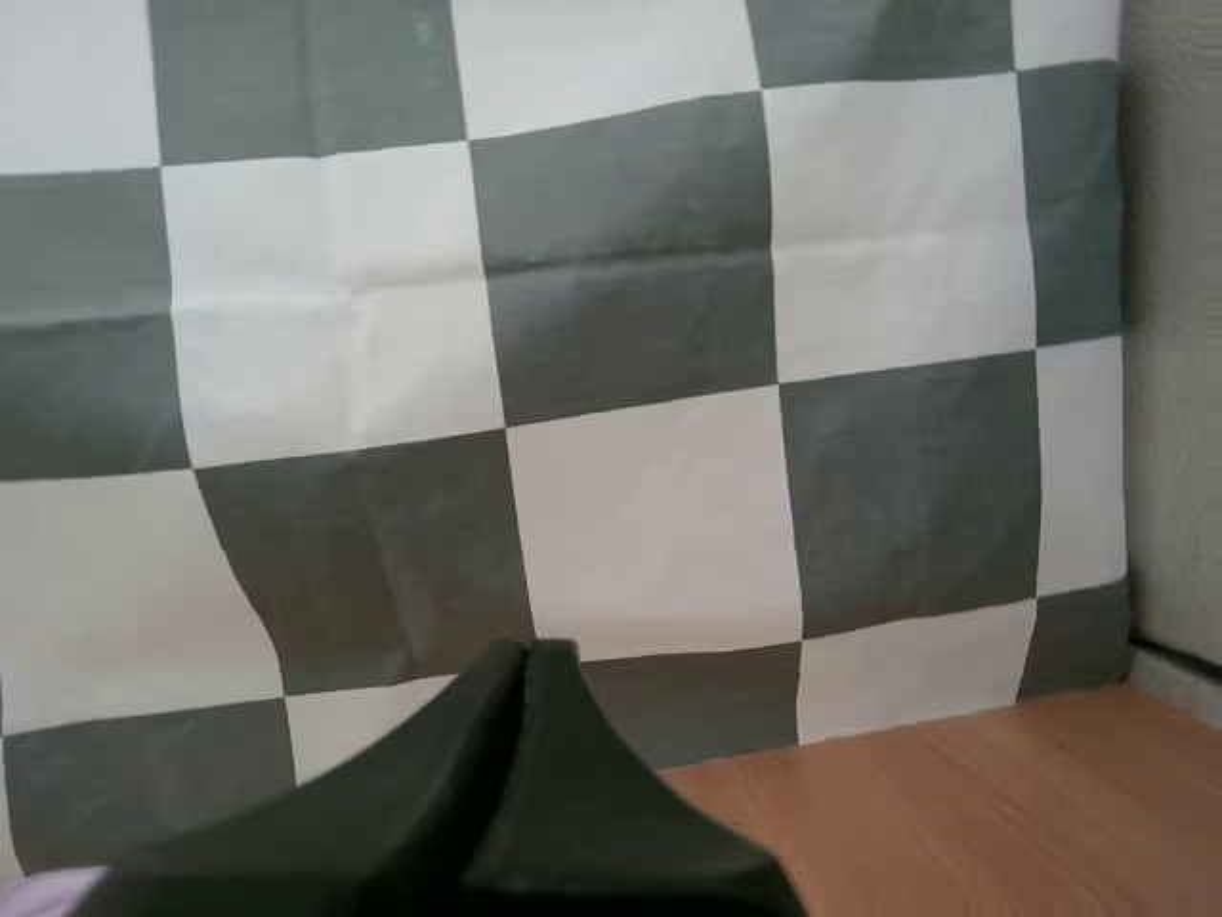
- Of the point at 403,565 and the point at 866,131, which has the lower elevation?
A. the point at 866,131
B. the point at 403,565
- B. the point at 403,565
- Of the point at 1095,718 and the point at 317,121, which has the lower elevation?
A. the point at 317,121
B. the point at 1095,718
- B. the point at 1095,718
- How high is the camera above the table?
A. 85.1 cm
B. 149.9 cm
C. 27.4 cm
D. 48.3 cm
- C. 27.4 cm
